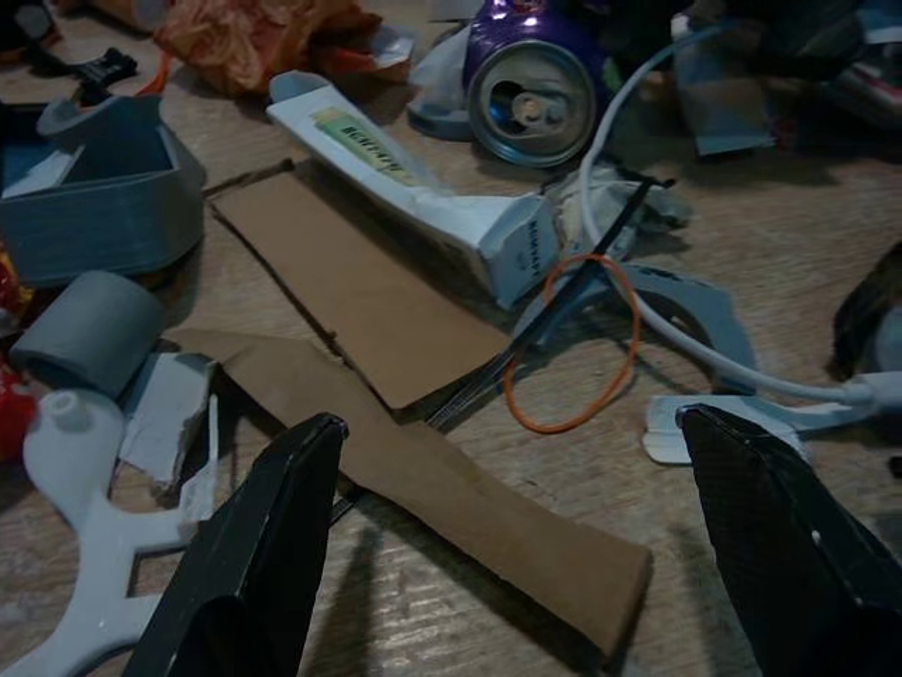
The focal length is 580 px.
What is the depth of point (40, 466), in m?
0.14
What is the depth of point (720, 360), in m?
0.15
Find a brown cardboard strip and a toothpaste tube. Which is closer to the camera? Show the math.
Brown cardboard strip: at (578, 570), depth: about 11.8 cm
Toothpaste tube: at (502, 236), depth: about 16.6 cm
Depths: 11.8 < 16.6
Closer: brown cardboard strip
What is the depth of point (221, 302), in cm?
19.6
